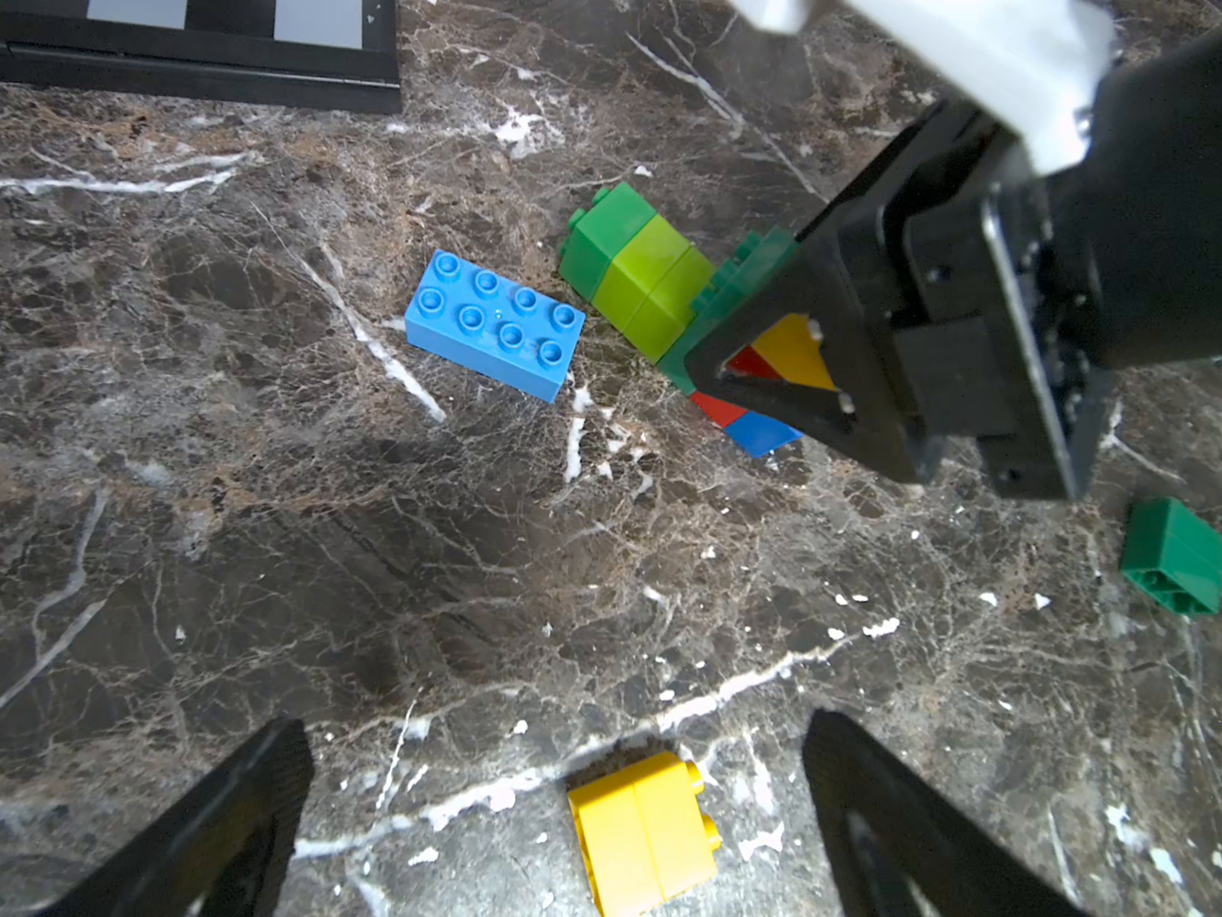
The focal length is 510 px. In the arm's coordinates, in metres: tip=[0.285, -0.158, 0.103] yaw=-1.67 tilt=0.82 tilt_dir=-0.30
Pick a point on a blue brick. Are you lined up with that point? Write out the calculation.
Blue brick: pixel (478, 319)
Where the gripper would land if lowered vertically: (496, 689)
Offset right in the image ≈ -0.013 m
Offset up in the image ≈ 0.121 m
Image right, in the arm's axes = (cos(yaw), sin(yaw)) = (cos(-1.67), sin(-1.67)) = (-0.099, -0.995)
Image up, in the arm's axes = (-sin(yaw), cos(yaw)) = (0.995, -0.099)
Move = offset right · image right + offset up · image up = -0.013 · (-0.099, -0.995) + 0.121 · (0.995, -0.099) = (0.122, 0.001) m
Target = tip + move = (0.285, -0.158) + (0.122, 0.001) = (0.407, -0.157) m
Distance to move = √(0.122² + 0.001²) = 0.122 m
Lined up (within 0.02 m)? 0.122 ≥ 0.02, so no
